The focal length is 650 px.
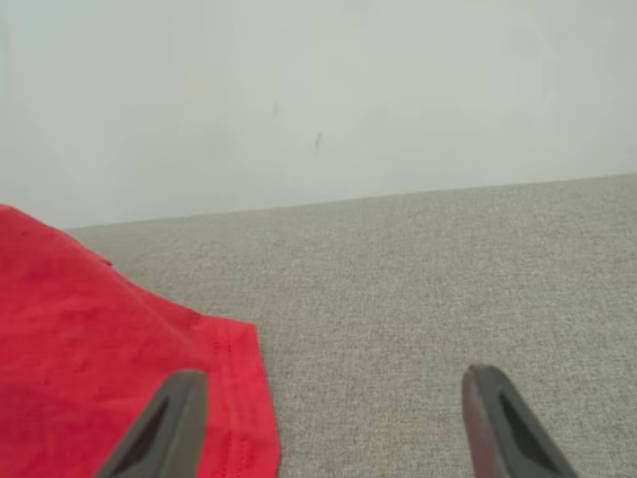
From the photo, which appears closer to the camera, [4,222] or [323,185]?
[4,222]

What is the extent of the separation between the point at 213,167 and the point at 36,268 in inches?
16.19

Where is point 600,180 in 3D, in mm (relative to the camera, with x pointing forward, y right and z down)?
(413, 179, -37)

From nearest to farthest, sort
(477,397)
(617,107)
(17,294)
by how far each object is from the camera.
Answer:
(477,397) < (17,294) < (617,107)

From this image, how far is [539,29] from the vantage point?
0.551m

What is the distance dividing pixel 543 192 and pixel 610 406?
0.209 m

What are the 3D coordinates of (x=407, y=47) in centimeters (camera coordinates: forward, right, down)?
(57.6, 7.6, -15.6)

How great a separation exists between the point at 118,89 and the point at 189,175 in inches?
3.69

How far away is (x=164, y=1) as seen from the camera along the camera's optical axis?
59.6 cm

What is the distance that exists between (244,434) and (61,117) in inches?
19.92

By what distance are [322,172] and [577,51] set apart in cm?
23.8

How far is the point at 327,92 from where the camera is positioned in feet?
1.970

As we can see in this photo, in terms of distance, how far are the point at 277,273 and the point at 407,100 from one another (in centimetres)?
29.4

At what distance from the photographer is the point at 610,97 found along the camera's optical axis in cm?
56.0

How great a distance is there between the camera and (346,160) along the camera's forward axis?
0.620 metres

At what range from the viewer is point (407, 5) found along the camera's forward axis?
0.564 m

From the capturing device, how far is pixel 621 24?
0.538 m

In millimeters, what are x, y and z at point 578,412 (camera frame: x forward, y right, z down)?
(218, 93, 61)

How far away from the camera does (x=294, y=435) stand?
0.758 feet

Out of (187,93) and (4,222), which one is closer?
(4,222)

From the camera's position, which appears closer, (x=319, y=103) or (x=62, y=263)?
(x=62, y=263)

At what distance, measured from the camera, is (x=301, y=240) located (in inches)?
15.43

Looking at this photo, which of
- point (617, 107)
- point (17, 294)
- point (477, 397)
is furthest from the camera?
point (617, 107)
